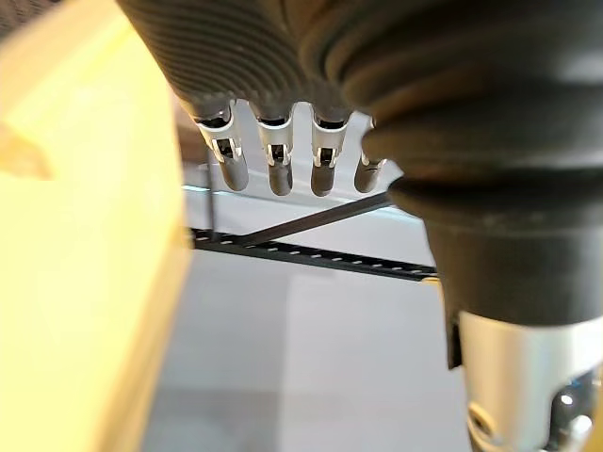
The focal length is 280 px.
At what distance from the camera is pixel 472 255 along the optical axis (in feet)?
0.199

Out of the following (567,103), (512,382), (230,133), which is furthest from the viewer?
(230,133)

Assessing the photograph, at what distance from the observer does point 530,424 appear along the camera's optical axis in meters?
0.067

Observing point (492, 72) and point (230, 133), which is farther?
point (230, 133)

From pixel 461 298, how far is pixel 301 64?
0.234 ft

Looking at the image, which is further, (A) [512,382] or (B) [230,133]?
(B) [230,133]

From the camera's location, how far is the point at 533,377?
0.063 meters

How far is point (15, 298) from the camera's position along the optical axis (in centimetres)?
17.1

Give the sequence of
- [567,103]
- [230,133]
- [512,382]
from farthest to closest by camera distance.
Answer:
[230,133] → [512,382] → [567,103]

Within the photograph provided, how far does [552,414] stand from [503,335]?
22 millimetres

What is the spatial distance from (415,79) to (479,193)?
0.083 ft

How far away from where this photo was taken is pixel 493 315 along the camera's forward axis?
0.063m

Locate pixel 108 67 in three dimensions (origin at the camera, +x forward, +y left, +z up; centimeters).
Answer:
(23.7, 16.7, 14.0)

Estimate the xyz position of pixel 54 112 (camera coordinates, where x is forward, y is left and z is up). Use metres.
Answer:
(0.184, 0.165, 0.080)

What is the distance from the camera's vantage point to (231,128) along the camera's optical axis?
13.4 centimetres

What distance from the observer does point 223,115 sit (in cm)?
11.6

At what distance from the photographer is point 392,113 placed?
6.5 centimetres

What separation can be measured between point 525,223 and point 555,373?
36 millimetres

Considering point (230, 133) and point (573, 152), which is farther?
point (230, 133)

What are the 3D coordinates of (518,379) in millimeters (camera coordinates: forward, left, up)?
(64, -47, -33)

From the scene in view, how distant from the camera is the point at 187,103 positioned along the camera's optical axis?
10.3cm

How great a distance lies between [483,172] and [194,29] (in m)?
0.074

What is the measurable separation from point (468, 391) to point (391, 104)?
7.6 centimetres
